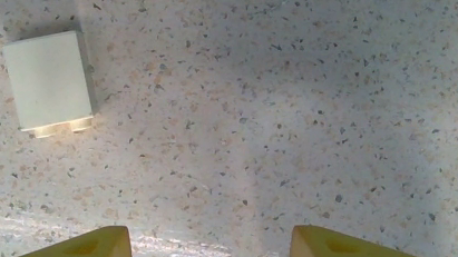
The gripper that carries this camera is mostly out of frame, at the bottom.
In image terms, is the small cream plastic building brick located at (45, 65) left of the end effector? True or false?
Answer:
True
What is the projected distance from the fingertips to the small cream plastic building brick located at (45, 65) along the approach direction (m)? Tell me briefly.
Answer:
0.101 m along the approach axis.
